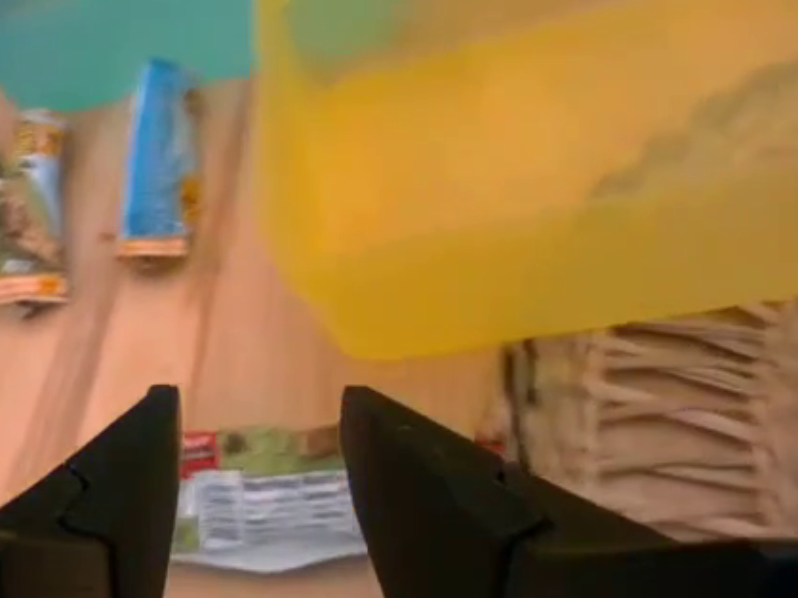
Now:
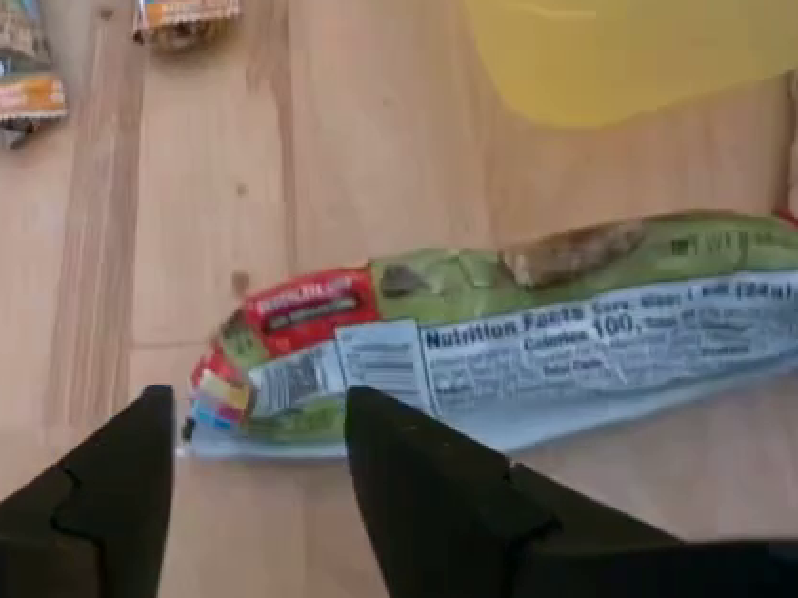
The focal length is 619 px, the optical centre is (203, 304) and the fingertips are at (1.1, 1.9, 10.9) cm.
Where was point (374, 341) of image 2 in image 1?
[216, 483]
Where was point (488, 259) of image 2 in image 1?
[288, 436]
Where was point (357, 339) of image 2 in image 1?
[207, 480]
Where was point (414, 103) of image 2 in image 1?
[283, 329]
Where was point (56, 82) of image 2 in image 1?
[62, 280]
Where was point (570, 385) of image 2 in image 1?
[327, 527]
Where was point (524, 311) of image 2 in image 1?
[304, 473]
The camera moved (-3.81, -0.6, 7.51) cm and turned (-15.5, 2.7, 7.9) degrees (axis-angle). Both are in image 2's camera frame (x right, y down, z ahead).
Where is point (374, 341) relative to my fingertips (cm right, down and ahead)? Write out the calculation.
Same point in image 1: (216, 483)
Lens distortion: small
Without the rotation = (216, 483) rotated by (15.5, -2.7, -7.9) degrees = (199, 310)
Shift in x = 199 - 374 = -175 px
Pixels from centre = 199 - 203 = -4 px
Depth = (focal length * move right - pixels from centre * move ahead) / shift = (619 * (-3.81) - (-4) * 7.51) / (-175) = (-2358.39 - (-30.04)) / (-175) = -2328.35 / (-175) = 13.3 cm
Right of the camera = (x - centre x) * depth / focal length = (374 - 203) * 13.3 / 619 = 3.7 cm
Down from the camera = (y - centre y) * depth / focal length = (341 - 304) * 13.3 / 619 = 0.8 cm
Offset = (right, down, depth) - fingertips = (3.7, 0.8, 13.3) - (1.1, 1.9, 10.9) = (2.6, -1.1, 2.4) cm
Between the fingers? no
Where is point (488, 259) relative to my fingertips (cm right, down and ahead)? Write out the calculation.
Same point in image 1: (288, 436)
Lens distortion: small
Without the rotation = (288, 436) rotated by (15.5, -2.7, -7.9) degrees = (263, 256)
Shift in x = 263 - 488 = -225 px
Pixels from centre = 263 - 203 = 60 px
Depth = (focal length * move right - pixels from centre * move ahead) / shift = (619 * (-3.81) - 60 * 7.51) / (-225) = (-2358.39 - 450.6) / (-225) = -2808.99 / (-225) = 12.5 cm
Right of the camera = (x - centre x) * depth / focal length = (488 - 203) * 12.5 / 619 = 5.8 cm
Down from the camera = (y - centre y) * depth / focal length = (259 - 304) * 12.5 / 619 = -0.9 cm
Offset = (right, down, depth) - fingertips = (5.8, -0.9, 12.5) - (1.1, 1.9, 10.9) = (4.7, -2.8, 1.6) cm
Between the fingers? no
